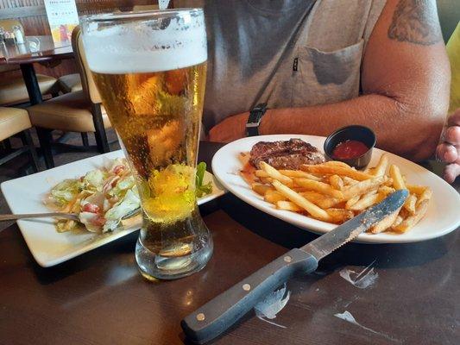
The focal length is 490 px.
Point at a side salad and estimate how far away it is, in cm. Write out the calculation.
Location: (104, 197)
Endpoints: (47, 206), (203, 177)
Apparent size = √((203 − 47)² + (206 − 177)²) = 159 px
Physical size ≈ 14.9 cm
Distance = focal length × physical size ÷ apparent size = 490 × 14.9 ÷ 159 = 45.9 cm
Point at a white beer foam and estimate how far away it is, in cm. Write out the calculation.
Location: (145, 47)
Endpoints: (85, 50), (205, 42)
Apparent size = √((205 − 85)² + (50 − 42)²) = 120 px
Physical size ≈ 8.2 cm
Distance = focal length × physical size ÷ apparent size = 490 × 8.2 ÷ 120 = 33.5 cm
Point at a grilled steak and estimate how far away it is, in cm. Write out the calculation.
Location: (285, 153)
Endpoints: (250, 153), (324, 156)
Apparent size = √((324 − 250)² + (156 − 153)²) = 74 px
Physical size ≈ 8.1 cm
Distance = focal length × physical size ÷ apparent size = 490 × 8.1 ÷ 74 = 53.6 cm
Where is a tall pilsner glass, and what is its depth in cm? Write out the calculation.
Location: (157, 125)
Endpoints: (139, 14), (180, 275)
Apparent size = √((180 − 139)² + (275 − 14)²) = 264 px
Physical size ≈ 19.4 cm
Distance = focal length × physical size ÷ apparent size = 490 × 19.4 ÷ 264 = 36.0 cm
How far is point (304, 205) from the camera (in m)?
0.43
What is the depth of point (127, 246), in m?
0.42
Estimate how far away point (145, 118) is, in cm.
35.4
